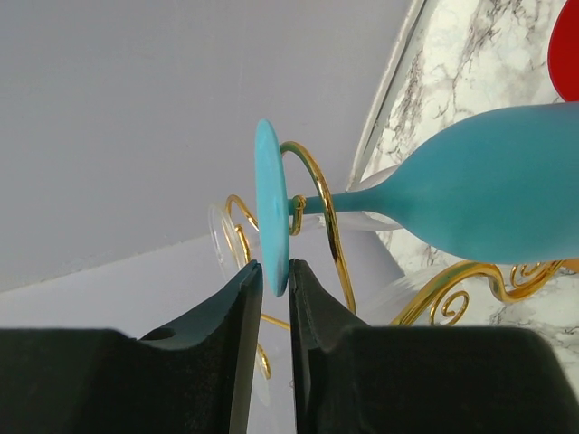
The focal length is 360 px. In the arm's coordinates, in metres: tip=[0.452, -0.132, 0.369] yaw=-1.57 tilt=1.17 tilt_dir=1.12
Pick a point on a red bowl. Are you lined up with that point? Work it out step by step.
Red bowl: at (564, 45)
Spot straight below the gripper: right of the picture
Offset right in the picture ≈ -0.015 m
Offset up in the picture ≈ 0.084 m
Picture right, in the arm's axes = (cos(yaw), sin(yaw)) = (cos(-1.57), sin(-1.57)) = (0.001, -1.000)
Picture up, in the arm's axes = (-sin(yaw), cos(yaw)) = (1.000, 0.001)
Move = offset right · picture right + offset up · picture up = -0.015 · (0.001, -1.000) + 0.084 · (1.000, 0.001) = (0.084, 0.015) m
Target = tip + move = (0.452, -0.132) + (0.084, 0.015) = (0.536, -0.117) m
Length of the move = √(0.084² + 0.015²) = 0.085 m
Lined up (within 0.02 m)? 0.085 ≥ 0.02, so no
